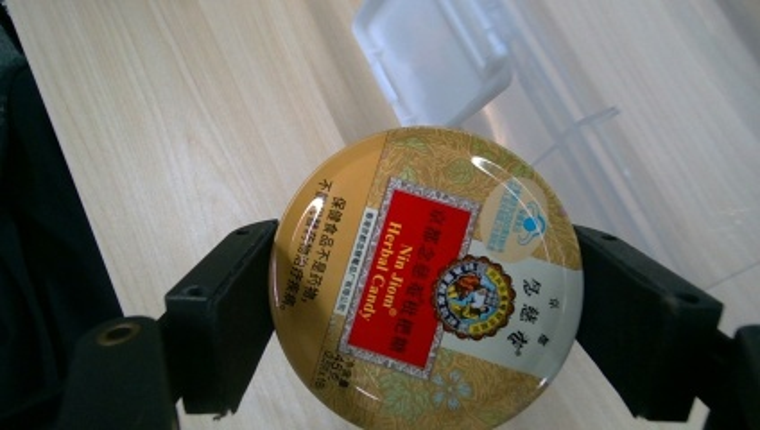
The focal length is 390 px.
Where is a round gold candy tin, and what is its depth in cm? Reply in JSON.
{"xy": [425, 294], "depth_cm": 7.4}
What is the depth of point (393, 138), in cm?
7.6
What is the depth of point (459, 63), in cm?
14.1
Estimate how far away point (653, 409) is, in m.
0.066
